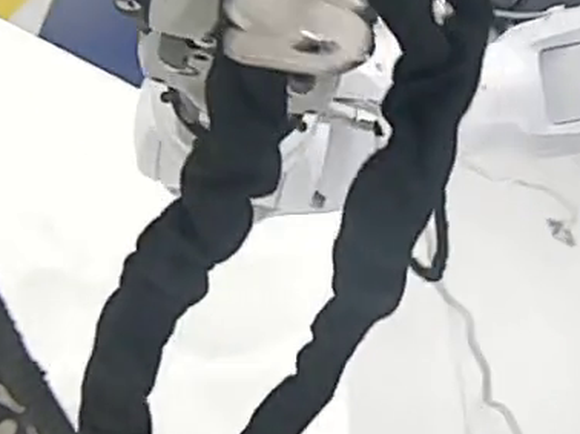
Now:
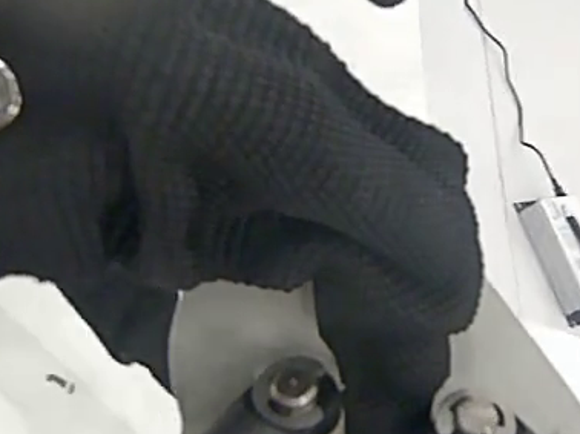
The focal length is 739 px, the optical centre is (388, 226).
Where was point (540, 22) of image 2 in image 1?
[503, 289]
